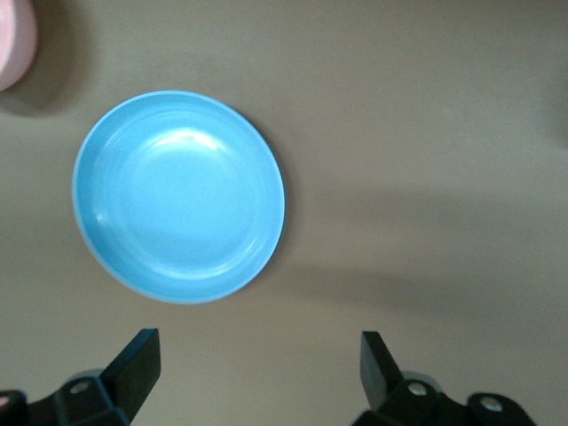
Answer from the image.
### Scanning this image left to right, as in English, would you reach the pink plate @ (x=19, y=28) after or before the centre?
before

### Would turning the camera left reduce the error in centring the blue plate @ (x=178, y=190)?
yes

